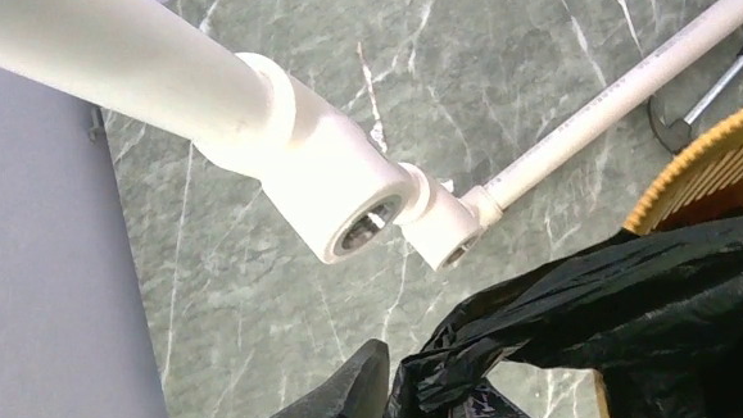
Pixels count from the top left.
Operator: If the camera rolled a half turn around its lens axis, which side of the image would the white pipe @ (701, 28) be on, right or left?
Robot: left
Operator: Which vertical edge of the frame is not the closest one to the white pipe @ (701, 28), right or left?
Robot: left
